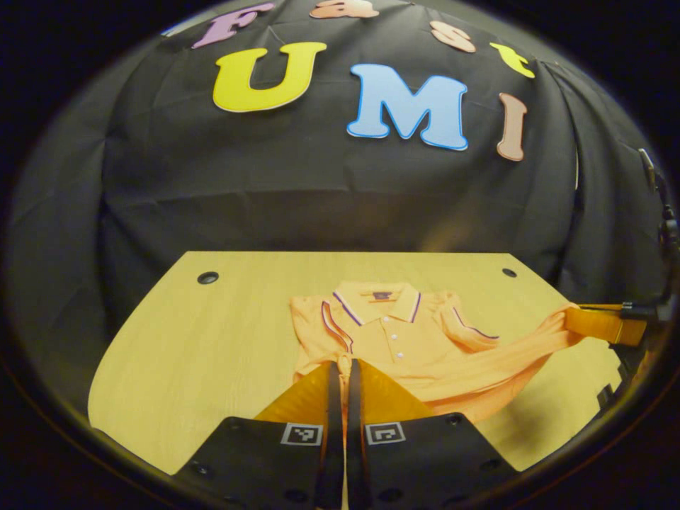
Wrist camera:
From this vantage point, how far off is the spot at (x=368, y=299) (centimetres)? Leave out the unit. 47.0
How much more remote from the camera is the spot at (x=517, y=155) than the spot at (x=354, y=400) (centimetres)? Leave out the unit. 46.5
Please determine how far apart the spot at (x=354, y=400) and the spot at (x=171, y=142) are. In centimetres, please. Leave out the unit. 85.1
Is the spot at (x=284, y=159) nearer the camera than the spot at (x=207, y=355) is? no
Estimate how far from the lens the spot at (x=171, y=142) is. In centimetres, please. Leave out the unit. 49.5
Need depth of the spot at (x=438, y=117) from the camera. In centimetres, please. Leave out the unit. 54.9
